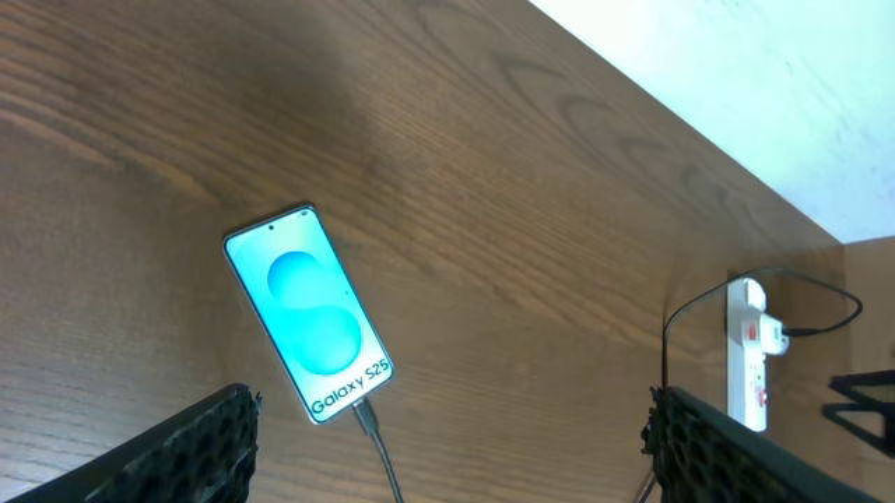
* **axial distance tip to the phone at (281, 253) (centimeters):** 21.7
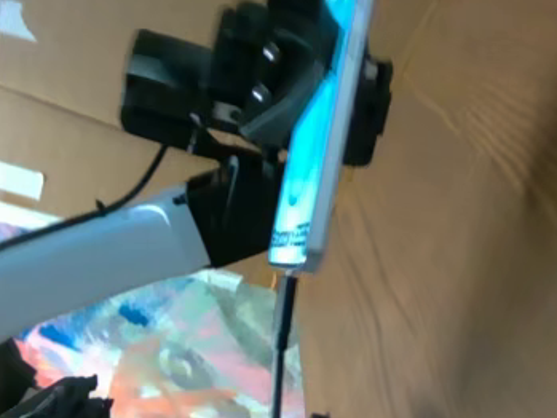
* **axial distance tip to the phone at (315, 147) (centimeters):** 11.2
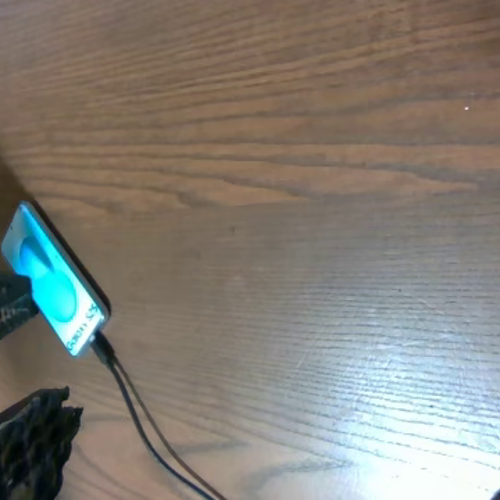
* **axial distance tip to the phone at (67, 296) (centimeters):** 27.6
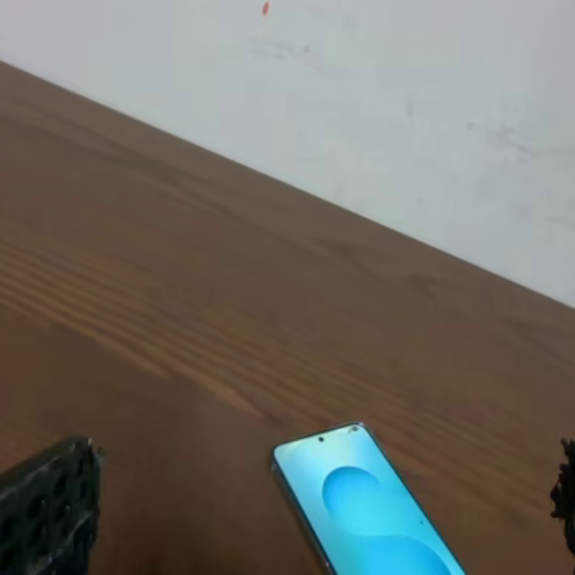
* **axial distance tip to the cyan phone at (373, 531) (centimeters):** 11.7
